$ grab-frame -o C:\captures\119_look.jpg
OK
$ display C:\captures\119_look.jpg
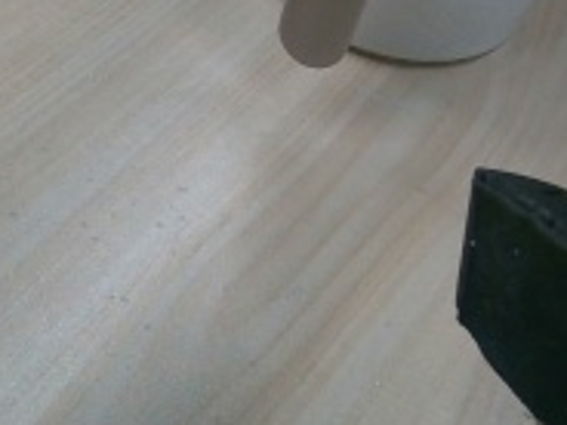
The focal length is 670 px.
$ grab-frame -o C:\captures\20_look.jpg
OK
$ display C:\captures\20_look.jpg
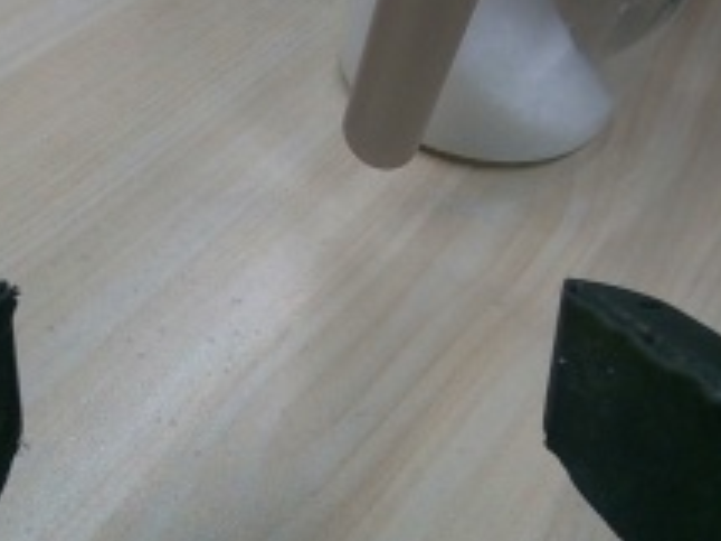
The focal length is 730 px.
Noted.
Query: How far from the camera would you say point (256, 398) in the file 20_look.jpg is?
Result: Around 14.8 centimetres.
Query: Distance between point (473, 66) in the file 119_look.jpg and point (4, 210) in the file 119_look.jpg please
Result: Around 13.9 centimetres.
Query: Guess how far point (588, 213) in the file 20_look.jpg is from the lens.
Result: Around 20.1 centimetres.
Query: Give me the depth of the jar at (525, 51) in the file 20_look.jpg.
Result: Around 17.6 centimetres.
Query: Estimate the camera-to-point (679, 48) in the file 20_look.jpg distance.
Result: Around 25.5 centimetres.
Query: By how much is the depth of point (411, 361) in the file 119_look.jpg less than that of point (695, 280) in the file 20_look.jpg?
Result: 4.3 centimetres.
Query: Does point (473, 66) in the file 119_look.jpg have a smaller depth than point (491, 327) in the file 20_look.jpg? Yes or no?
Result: No.
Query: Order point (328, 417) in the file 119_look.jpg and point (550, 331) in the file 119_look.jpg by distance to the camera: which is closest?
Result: Point (550, 331) in the file 119_look.jpg.
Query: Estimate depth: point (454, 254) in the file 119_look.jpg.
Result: Around 16.9 centimetres.
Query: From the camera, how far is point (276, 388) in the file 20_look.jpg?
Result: Around 15.1 centimetres.
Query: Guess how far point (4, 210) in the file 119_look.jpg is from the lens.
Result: Around 14.9 centimetres.
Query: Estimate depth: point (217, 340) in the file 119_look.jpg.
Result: Around 14.4 centimetres.
